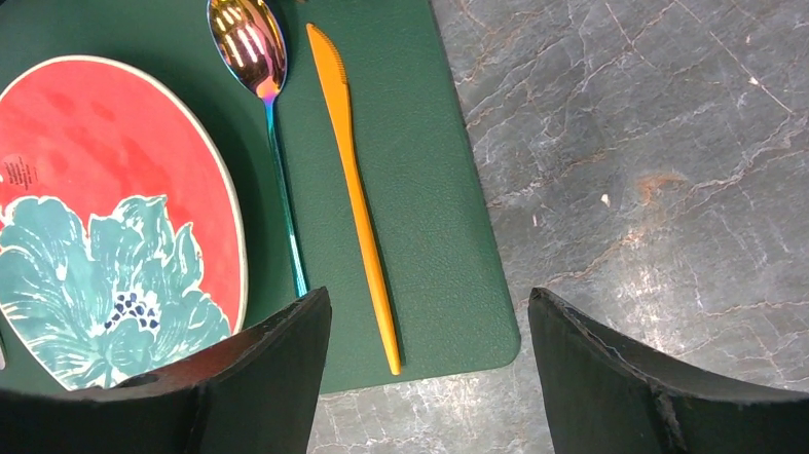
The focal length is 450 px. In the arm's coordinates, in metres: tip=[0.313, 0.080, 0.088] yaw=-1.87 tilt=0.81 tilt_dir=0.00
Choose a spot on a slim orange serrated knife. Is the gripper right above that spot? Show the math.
Slim orange serrated knife: at (328, 61)
Where the gripper would land: (478, 262)
Error right in the picture ~ -0.078 m
Error up in the picture ~ 0.103 m
Picture right, in the arm's axes = (cos(yaw), sin(yaw)) = (cos(-1.87), sin(-1.87)) = (-0.295, -0.956)
Picture up, in the arm's axes = (-sin(yaw), cos(yaw)) = (0.956, -0.295)
Move = error right * picture right + error up * picture up = -0.078 * (-0.295, -0.956) + 0.103 * (0.956, -0.295) = (0.121, 0.044) m
New position = tip + move = (0.313, 0.080) + (0.121, 0.044) = (0.434, 0.124) m
Length of the move = sqrt(0.121**2 + 0.044**2) = 0.129 m
Lined up (within 0.02 m)? 0.129 >= 0.02, so no
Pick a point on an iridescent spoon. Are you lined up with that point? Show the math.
Iridescent spoon: at (246, 33)
Where the gripper would land: (478, 262)
Error right in the picture ~ -0.112 m
Error up in the picture ~ 0.114 m
Picture right, in the arm's axes = (cos(yaw), sin(yaw)) = (cos(-1.87), sin(-1.87)) = (-0.295, -0.956)
Picture up, in the arm's axes = (-sin(yaw), cos(yaw)) = (0.956, -0.295)
Move = error right * picture right + error up * picture up = -0.112 * (-0.295, -0.956) + 0.114 * (0.956, -0.295) = (0.142, 0.073) m
New position = tip + move = (0.313, 0.080) + (0.142, 0.073) = (0.455, 0.153) m
Length of the move = sqrt(0.142**2 + 0.073**2) = 0.160 m
Lined up (within 0.02 m)? 0.160 >= 0.02, so no
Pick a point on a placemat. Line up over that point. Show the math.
Placemat: at (431, 221)
Where the gripper would land: (478, 262)
Error right in the picture ~ -0.024 m
Error up in the picture ~ 0.020 m
Picture right, in the arm's axes = (cos(yaw), sin(yaw)) = (cos(-1.87), sin(-1.87)) = (-0.295, -0.956)
Picture up, in the arm's axes = (-sin(yaw), cos(yaw)) = (0.956, -0.295)
Move = error right * picture right + error up * picture up = -0.024 * (-0.295, -0.956) + 0.020 * (0.956, -0.295) = (0.026, 0.017) m
New position = tip + move = (0.313, 0.080) + (0.026, 0.017) = (0.339, 0.097) m
Length of the move = sqrt(0.026**2 + 0.017**2) = 0.031 m
Already lined up (within 0.02 m)? 0.031 >= 0.02, so no
